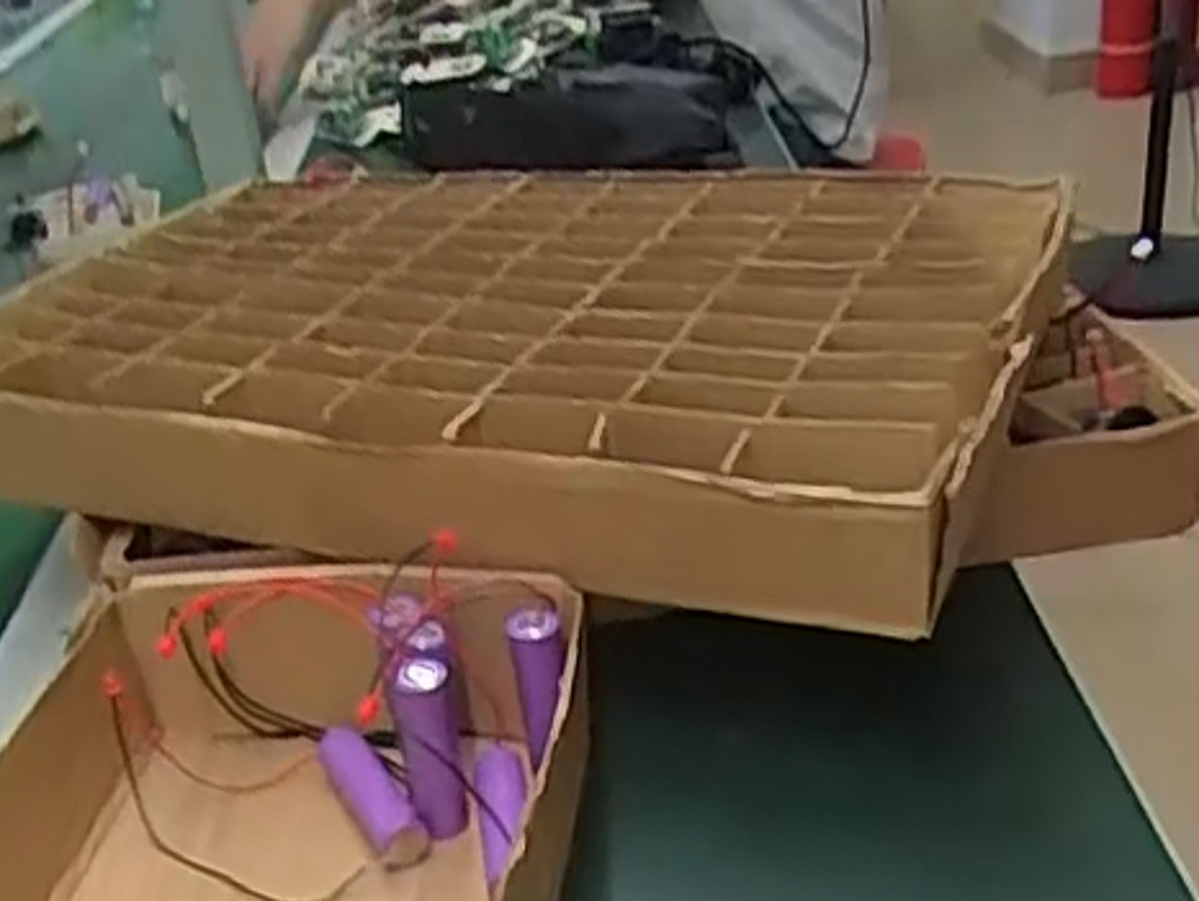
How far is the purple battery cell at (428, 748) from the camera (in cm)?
51.1
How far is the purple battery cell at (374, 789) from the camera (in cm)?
53.0
